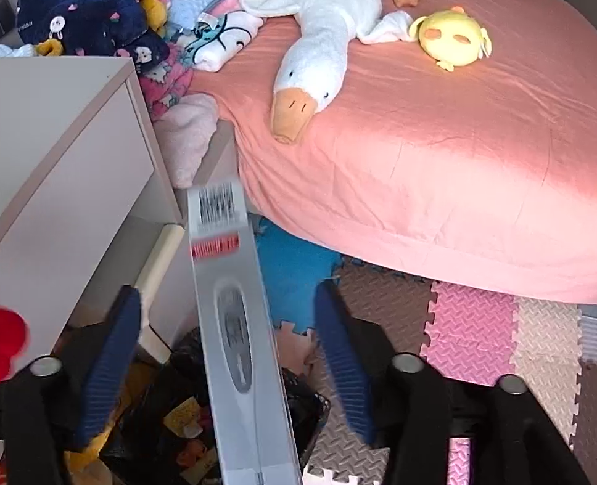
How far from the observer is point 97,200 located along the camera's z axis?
37.3cm

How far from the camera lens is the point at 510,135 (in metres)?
0.741

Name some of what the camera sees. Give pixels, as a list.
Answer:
- grey thermometer box [243,374]

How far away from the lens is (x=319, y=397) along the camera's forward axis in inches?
26.24

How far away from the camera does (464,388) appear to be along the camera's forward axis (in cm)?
8.7

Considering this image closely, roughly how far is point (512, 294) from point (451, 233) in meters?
0.346

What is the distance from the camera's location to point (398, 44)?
89.4cm

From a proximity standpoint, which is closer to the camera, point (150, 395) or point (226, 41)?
point (150, 395)

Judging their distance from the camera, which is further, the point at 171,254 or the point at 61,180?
the point at 171,254

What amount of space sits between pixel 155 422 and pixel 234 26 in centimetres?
95.3

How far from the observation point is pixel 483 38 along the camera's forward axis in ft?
2.668

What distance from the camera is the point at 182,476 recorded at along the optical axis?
2.367 feet

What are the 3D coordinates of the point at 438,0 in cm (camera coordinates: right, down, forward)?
(55.1, -83.1, 109.7)

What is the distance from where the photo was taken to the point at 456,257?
92.1 cm

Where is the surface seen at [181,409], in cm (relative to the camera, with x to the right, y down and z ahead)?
(-25.8, 40.2, 80.4)

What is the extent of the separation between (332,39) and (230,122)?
291mm

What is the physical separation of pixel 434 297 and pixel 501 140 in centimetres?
47.6

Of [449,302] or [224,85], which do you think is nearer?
[224,85]
